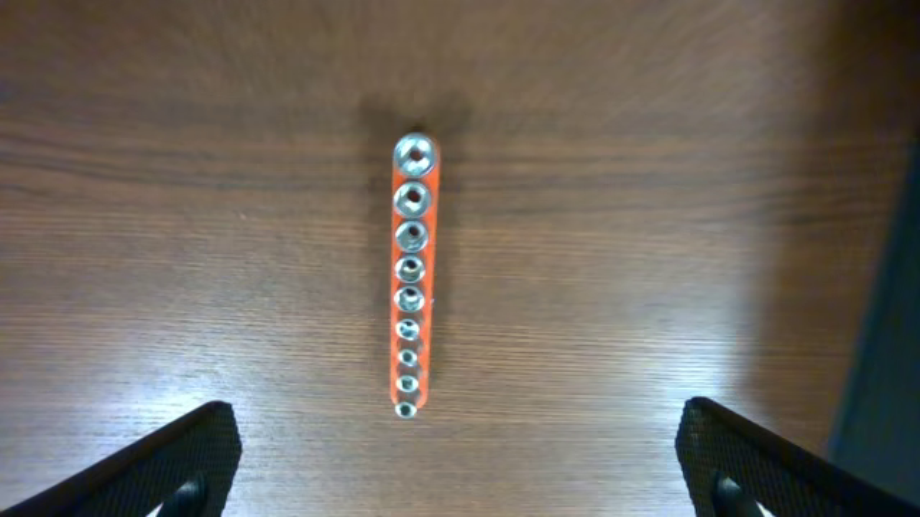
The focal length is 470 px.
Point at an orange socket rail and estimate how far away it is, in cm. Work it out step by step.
Pixel: (417, 152)
Opposite edges: (390, 275), (433, 276)
Size in the image = √((433 − 390)² + (276 − 275)²) = 43 px
Real size ≈ 1.7 cm
Distance = focal length × real size ÷ size in the image = 470 × 1.7 ÷ 43 = 18.6 cm
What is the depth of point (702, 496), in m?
0.087
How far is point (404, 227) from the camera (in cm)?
17.8
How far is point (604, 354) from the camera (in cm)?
21.5
